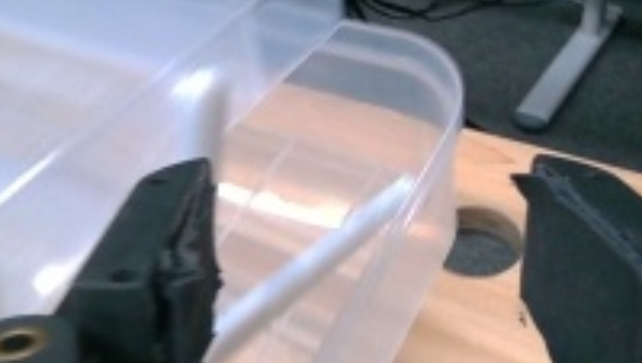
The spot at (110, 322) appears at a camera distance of 0.2 ft.
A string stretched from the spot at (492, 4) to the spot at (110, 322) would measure 6.1 ft.
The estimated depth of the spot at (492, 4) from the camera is 5.9 ft.
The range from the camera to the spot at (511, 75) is 5.1 ft.
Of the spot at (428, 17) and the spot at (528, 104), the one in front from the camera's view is the spot at (528, 104).
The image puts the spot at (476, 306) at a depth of 1.1 ft.
